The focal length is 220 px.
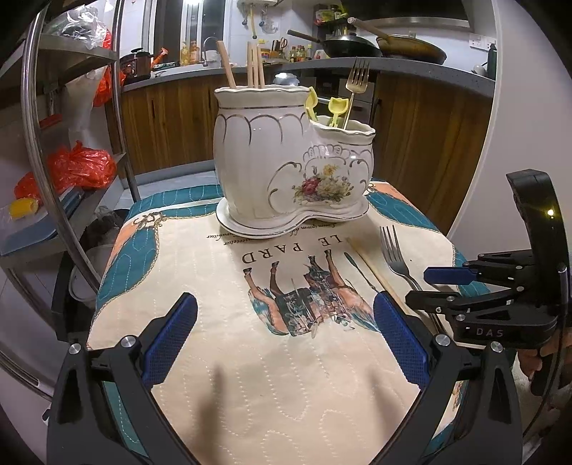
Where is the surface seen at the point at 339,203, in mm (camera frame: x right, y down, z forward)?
(61, -33, 232)

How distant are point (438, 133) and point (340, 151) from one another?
16.72 inches

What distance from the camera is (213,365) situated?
12.8 centimetres

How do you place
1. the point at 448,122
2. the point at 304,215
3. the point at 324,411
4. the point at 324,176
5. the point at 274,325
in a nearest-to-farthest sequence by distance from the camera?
the point at 324,411 → the point at 274,325 → the point at 324,176 → the point at 304,215 → the point at 448,122

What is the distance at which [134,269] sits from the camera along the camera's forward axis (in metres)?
0.188

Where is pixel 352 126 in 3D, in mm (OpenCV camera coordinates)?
(83, -131, 234)

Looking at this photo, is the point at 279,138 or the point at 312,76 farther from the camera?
the point at 312,76

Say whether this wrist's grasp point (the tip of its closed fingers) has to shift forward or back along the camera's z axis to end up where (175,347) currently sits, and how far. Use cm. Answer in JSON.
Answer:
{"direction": "back", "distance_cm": 5.0}

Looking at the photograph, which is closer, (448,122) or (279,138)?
(279,138)

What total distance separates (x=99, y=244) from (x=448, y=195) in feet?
4.015

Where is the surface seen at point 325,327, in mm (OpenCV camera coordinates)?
(33, 72, 158)

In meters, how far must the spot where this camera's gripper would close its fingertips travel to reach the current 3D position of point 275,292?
0.057

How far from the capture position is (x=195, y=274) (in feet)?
0.632

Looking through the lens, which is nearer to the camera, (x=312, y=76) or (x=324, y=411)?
(x=324, y=411)

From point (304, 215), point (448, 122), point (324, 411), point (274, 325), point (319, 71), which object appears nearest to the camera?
point (324, 411)

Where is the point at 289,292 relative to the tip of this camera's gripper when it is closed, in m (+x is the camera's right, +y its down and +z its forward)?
(0.005, 0.015, 0.054)

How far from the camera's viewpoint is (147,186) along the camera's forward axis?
140.1 cm

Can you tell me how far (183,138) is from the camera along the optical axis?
1357 mm

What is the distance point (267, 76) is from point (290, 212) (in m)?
1.529

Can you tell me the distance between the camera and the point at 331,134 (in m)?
0.188

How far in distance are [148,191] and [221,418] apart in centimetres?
162.6

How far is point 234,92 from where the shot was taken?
13.8 centimetres

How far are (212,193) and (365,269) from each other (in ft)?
0.705

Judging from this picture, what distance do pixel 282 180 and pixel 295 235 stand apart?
0.081 metres

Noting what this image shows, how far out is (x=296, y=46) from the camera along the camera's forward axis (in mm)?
1344

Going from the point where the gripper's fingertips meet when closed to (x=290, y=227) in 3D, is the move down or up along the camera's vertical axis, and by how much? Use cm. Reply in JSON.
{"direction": "up", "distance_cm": 4.2}

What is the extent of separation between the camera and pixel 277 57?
4.771 feet
